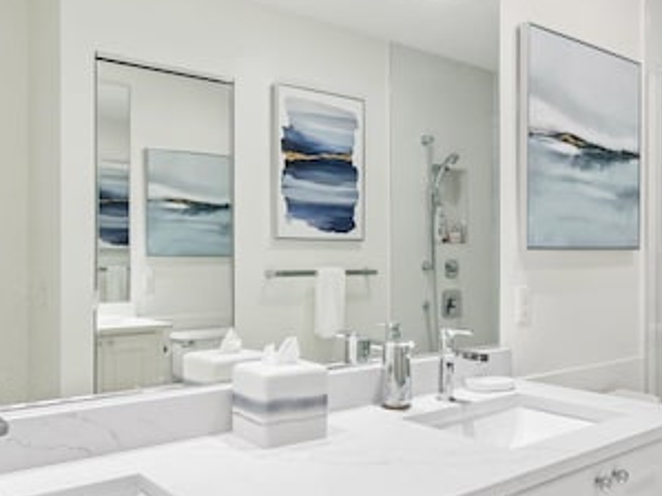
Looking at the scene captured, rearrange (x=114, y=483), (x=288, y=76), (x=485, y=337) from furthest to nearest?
(x=485, y=337) → (x=288, y=76) → (x=114, y=483)

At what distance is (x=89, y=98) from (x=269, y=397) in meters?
0.62

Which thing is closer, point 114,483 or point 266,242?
point 114,483

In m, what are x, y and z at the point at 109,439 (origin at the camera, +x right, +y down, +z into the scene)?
(-0.39, 0.34, 1.21)

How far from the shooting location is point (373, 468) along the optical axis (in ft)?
3.58

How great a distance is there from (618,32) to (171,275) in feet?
6.00

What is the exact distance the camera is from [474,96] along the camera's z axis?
1.85 m

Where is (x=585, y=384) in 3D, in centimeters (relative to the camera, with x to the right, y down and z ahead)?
(84, 45, 210)

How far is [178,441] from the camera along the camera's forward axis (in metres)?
1.28

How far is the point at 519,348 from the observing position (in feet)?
6.30

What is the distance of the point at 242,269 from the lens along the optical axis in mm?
1412

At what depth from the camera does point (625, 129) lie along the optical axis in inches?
88.5

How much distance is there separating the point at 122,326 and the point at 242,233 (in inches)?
12.0

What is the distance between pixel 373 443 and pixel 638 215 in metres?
1.55

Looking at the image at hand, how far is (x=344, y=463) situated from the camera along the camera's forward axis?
1117 mm

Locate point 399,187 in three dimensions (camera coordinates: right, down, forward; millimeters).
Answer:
(180, -153, 1695)

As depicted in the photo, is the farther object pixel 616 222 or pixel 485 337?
pixel 616 222

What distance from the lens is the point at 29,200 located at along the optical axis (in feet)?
3.84

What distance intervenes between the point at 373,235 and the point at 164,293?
545 millimetres

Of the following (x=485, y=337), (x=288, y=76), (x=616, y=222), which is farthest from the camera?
(x=616, y=222)

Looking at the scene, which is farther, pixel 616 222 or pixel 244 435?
pixel 616 222

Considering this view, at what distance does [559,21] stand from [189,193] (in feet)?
4.51

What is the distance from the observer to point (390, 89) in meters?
1.68
